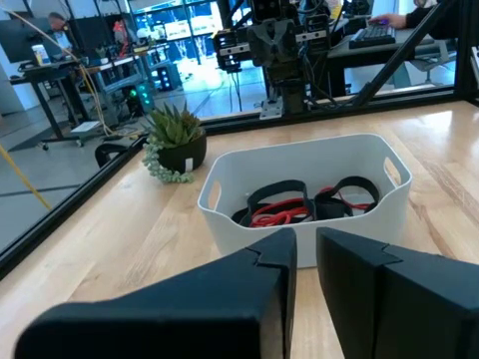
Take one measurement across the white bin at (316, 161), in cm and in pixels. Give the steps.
Actual size ≈ 18.0 cm
Edge pixels: (205, 218), (408, 189)
Size in pixels = √((408 - 205)² + (218 - 189)²) = 205 px
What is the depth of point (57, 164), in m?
3.418
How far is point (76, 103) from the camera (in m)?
3.748
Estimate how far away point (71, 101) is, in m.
3.722
